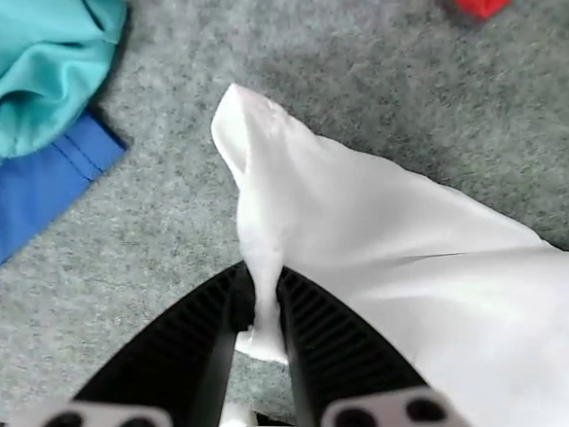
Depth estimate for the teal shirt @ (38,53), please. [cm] I'd say 12.8 centimeters.
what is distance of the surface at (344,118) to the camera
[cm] That's 15.3 centimeters.
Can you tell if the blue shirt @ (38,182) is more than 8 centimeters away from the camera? yes
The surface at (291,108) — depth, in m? Estimated at 0.149 meters.
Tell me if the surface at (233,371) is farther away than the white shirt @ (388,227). yes
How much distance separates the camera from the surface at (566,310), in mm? Roughly 177 millimeters from the viewpoint.
